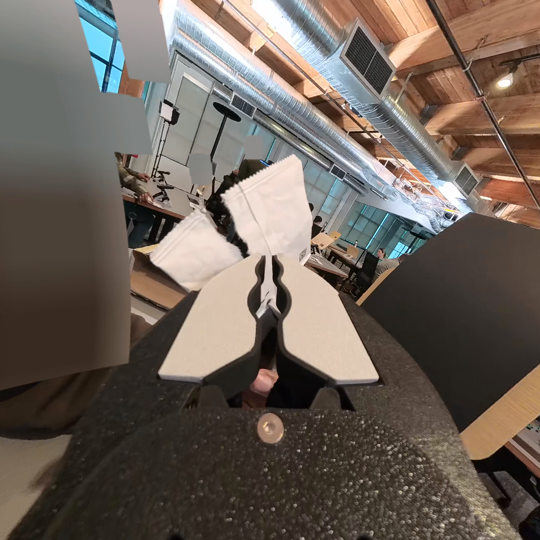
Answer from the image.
lens-to-point 251,405 distance: 21.4 centimetres
point 159,338 observed depth: 7.4 centimetres
point 144,222 depth from viewpoint: 200.0 centimetres
point 251,405 distance from point 159,338: 17.6 centimetres
distance camera to point 147,256: 66.1 centimetres
